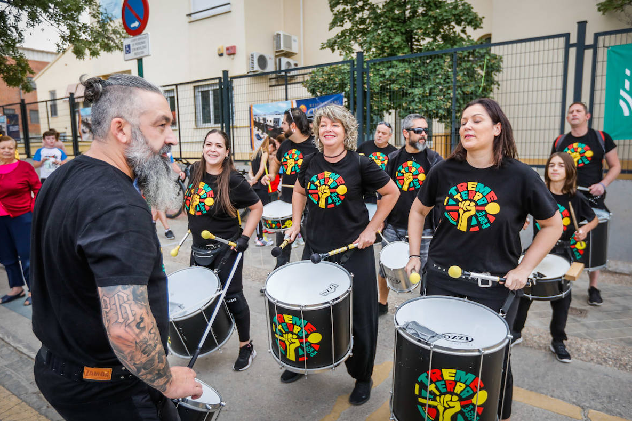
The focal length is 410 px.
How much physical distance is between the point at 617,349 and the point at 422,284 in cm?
201

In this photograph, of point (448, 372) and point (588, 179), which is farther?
point (588, 179)

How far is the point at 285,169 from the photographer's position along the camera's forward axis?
544 centimetres

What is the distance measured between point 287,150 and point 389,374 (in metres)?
3.21

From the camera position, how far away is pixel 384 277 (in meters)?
4.09

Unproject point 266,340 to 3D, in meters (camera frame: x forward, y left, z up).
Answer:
(3.84, 0.45, -1.21)

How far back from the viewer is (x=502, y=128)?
2229 millimetres

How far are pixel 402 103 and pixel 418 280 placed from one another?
592 centimetres

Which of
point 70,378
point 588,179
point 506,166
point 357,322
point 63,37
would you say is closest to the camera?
point 70,378

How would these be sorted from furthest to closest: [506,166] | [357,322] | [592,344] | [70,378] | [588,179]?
1. [588,179]
2. [592,344]
3. [357,322]
4. [506,166]
5. [70,378]

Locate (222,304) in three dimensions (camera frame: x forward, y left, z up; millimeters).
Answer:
(3028, 683, -685)

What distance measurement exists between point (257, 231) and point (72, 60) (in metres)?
16.5

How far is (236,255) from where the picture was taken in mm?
3205

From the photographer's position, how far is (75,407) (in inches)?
55.0

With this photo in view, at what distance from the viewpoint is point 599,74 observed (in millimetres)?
5807

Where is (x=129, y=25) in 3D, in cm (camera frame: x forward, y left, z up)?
(476, 215, 215)

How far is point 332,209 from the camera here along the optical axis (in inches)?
114

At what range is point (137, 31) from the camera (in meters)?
4.70

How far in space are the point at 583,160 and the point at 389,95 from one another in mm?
3871

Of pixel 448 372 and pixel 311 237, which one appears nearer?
pixel 448 372

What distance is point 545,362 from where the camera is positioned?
3231 mm

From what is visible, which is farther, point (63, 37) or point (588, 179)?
point (63, 37)

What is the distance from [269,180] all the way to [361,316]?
13.4 ft
